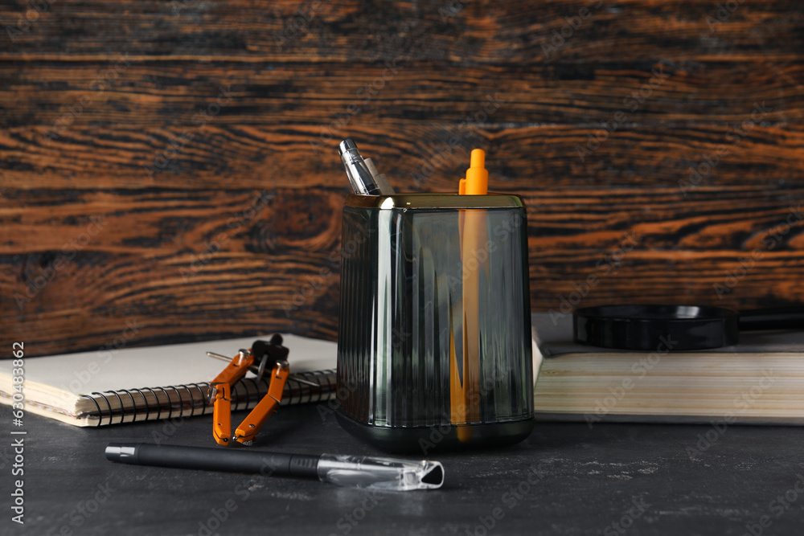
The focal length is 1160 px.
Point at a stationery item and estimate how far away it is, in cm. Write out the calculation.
Position in the image: (287, 464)
Opposite edges: (106, 450), (441, 476)
Size in pixels = sqrt((441 - 106)^2 + (476 - 450)^2) = 336 px
Physical size: about 14.3 cm
Depth = focal length * physical size / size in pixels = 1160 * 14.3 / 336 = 49.4 cm
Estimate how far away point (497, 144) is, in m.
0.781
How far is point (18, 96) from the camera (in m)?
0.758
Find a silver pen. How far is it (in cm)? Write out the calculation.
Position in the image: (363, 172)
Opposite edges: (339, 145), (382, 194)
Size in pixels = sqrt((382 - 339)^2 + (194 - 145)^2) = 65 px
Physical size: about 3.1 cm
Depth = focal length * physical size / size in pixels = 1160 * 3.1 / 65 = 55.3 cm
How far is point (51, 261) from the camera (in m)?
0.771
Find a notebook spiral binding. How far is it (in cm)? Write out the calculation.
Position in the image: (197, 398)
Opposite edges: (76, 415), (334, 384)
Size in pixels = sqrt((334 - 76)^2 + (415 - 384)^2) = 260 px
Physical size: about 13.2 cm
Depth = focal length * physical size / size in pixels = 1160 * 13.2 / 260 = 58.9 cm
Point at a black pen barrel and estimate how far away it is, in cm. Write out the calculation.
Position in the image: (215, 459)
Opposite edges: (106, 451), (317, 467)
Size in pixels = sqrt((317 - 106)^2 + (467 - 451)^2) = 212 px
Physical size: about 9.2 cm
Depth = focal length * physical size / size in pixels = 1160 * 9.2 / 212 = 50.3 cm
